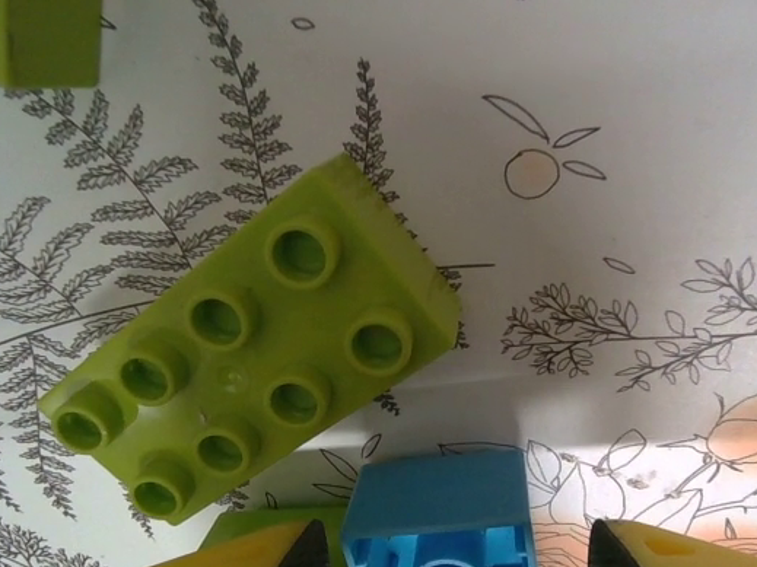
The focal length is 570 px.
In screen terms, is the lime green studded plastic brick located at (253,353) up or down from the blue plastic brick located at (439,499)?
Up
Find the blue plastic brick located at (439,499) in the image. Is the lime green studded plastic brick located at (253,353) to the right or left of it?
Left
